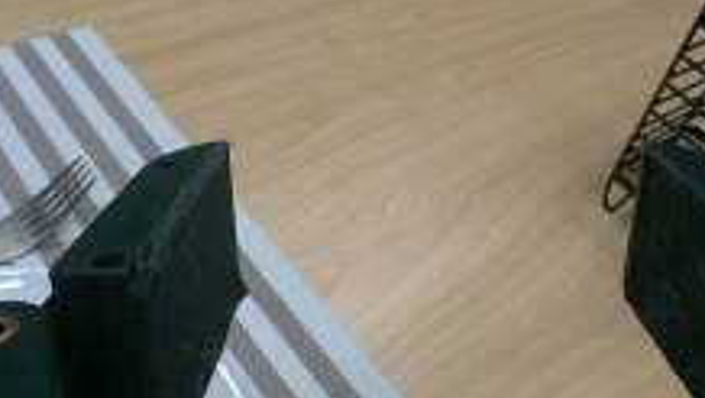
> Give me the depth of the spot at pixel 506,338. Report lengths in millimetres. No need to be exact.
328mm
> Does the gap between the lens and the fork at 14,221 exceed 160mm? Write 1 for yes and 0 for no.
1
> Between the spot at pixel 464,82 and the spot at pixel 357,215, what's closest to the camera?
the spot at pixel 357,215
> Along the viewing direction, how far away is the spot at pixel 279,21, in millimetres? No need to be exact.
482mm
> Out of the spot at pixel 612,250 and the spot at pixel 169,50, which is closer in?
the spot at pixel 612,250
> How far are the spot at pixel 279,21 and the fork at 14,221 from each other, in millimetres? No need to be exact.
226mm
> How far into the scene is the spot at pixel 616,182, counting from the camera, in millimetres? No need to be exact.
405mm
